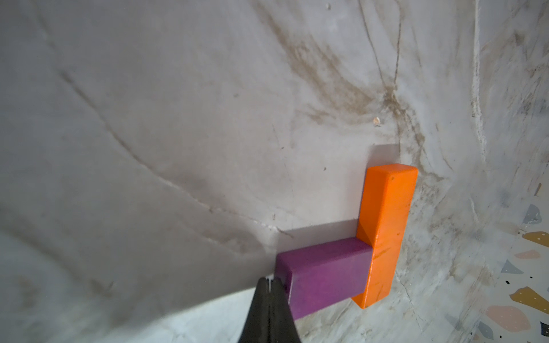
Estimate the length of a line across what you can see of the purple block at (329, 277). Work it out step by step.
True size ≈ 3.2 cm
Edge pixels: (316, 245), (339, 301)
Size in the image = √((339 − 316)² + (301 − 245)²) = 61 px
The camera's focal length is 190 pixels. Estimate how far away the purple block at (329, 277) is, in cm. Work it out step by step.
Distance from the camera = focal length × true size ÷ size in the image = 190 × 3.2 ÷ 61 = 10.0 cm
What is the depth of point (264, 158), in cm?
8.0
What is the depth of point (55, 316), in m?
0.061
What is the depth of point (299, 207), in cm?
9.6
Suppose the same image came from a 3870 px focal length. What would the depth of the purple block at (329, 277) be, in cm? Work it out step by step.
Distance from the camera = focal length × true size ÷ size in the image = 3870 × 3.2 ÷ 61 = 203.0 cm
